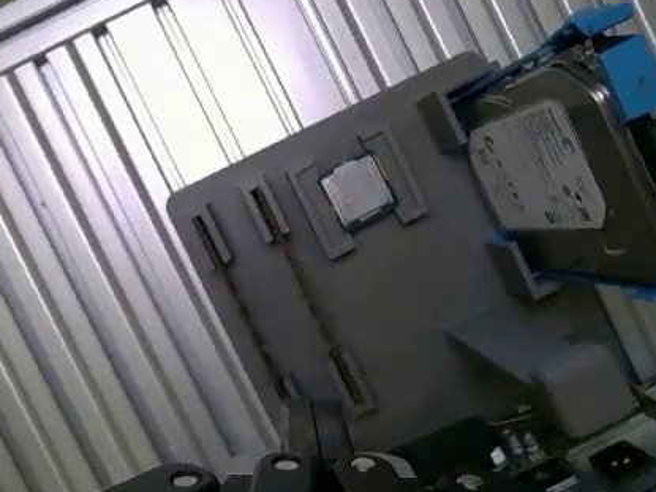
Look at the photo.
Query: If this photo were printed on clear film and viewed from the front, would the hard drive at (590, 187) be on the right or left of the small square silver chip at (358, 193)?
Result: right
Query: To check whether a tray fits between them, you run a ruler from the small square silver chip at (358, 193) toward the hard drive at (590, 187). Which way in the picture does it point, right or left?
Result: right
